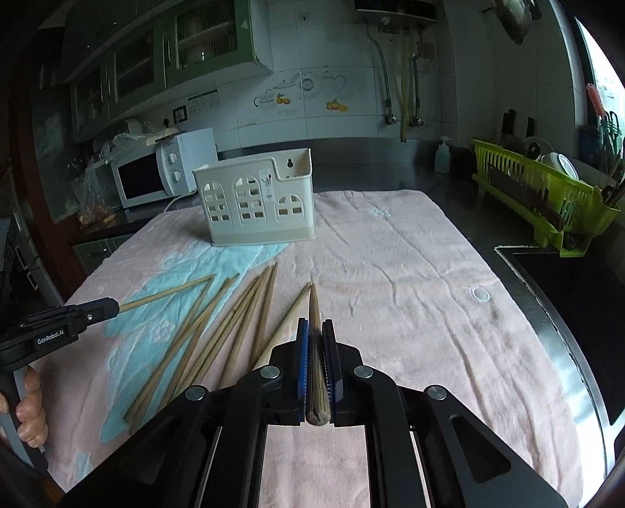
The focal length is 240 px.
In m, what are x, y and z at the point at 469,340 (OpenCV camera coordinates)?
(0.164, 0.077, 0.203)

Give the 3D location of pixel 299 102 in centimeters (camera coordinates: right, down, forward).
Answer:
(-5.4, -75.3, 92.4)

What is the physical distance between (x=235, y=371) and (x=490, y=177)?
2.472 feet

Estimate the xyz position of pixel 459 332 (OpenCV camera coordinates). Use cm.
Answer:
(15.8, 7.1, 21.4)

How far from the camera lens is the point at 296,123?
98.3 centimetres

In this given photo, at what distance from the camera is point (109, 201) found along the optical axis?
93.3cm

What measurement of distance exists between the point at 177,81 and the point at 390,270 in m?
0.98

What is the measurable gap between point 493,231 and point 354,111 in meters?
0.84

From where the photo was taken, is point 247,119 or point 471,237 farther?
point 247,119

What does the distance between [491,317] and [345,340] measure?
0.18 meters

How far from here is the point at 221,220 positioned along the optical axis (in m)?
0.39

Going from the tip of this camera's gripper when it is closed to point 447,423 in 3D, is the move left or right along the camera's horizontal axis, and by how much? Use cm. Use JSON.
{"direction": "right", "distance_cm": 3.4}

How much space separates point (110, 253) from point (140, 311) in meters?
0.83

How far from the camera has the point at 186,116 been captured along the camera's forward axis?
94.3 cm

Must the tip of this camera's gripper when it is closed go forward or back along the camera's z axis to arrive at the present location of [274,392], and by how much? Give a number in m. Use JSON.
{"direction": "back", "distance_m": 0.063}

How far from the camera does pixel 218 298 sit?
0.29m

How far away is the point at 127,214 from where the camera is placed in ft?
2.67

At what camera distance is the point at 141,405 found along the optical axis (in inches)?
6.48

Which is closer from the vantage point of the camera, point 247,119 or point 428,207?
point 428,207

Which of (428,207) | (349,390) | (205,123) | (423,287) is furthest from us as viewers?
(205,123)

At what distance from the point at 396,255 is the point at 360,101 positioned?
0.94 metres

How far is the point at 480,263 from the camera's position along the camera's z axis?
1.005 feet

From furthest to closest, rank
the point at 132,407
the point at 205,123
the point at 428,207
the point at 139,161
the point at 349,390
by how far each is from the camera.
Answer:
1. the point at 205,123
2. the point at 139,161
3. the point at 428,207
4. the point at 132,407
5. the point at 349,390

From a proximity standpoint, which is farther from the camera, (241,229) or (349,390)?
(241,229)

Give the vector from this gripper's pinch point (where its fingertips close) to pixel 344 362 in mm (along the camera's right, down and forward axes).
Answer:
(10, -3, -50)

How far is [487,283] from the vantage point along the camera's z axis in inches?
10.47

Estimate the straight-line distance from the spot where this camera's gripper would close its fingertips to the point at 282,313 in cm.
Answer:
14.5
